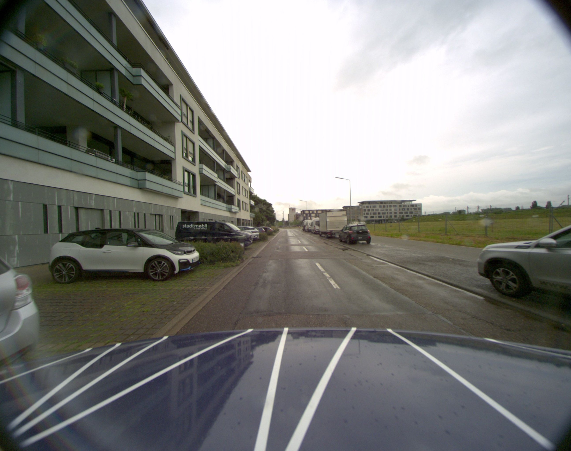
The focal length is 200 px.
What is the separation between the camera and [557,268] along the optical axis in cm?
325

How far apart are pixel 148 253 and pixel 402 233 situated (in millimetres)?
20706

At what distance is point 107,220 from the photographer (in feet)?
36.7

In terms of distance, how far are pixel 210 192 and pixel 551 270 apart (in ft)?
102

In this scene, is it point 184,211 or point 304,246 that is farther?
point 184,211

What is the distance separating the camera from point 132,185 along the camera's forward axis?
13298mm

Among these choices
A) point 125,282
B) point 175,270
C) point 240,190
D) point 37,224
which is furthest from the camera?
point 240,190

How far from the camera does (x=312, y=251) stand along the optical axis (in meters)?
12.0

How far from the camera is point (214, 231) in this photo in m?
13.1

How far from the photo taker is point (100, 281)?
5740 mm

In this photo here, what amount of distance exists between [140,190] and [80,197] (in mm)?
4176

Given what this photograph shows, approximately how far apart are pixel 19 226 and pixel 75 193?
255cm

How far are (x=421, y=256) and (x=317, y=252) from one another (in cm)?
501

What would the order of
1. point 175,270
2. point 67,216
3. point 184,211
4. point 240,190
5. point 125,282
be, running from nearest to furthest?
point 175,270, point 125,282, point 67,216, point 184,211, point 240,190

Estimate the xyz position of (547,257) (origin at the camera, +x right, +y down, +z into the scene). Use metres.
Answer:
(4.47, 0.51, 3.44)

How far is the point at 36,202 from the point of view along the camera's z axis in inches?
317

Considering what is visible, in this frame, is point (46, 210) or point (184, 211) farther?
point (184, 211)

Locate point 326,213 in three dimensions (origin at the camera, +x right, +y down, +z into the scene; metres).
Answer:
(4.18, -1.45, 20.97)

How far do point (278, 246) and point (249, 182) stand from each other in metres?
42.7

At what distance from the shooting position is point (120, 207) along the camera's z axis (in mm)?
12111

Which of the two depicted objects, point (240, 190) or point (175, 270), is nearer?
point (175, 270)

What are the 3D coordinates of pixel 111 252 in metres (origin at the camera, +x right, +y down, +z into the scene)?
(-4.99, 0.69, 5.72)

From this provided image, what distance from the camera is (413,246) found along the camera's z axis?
1221 cm
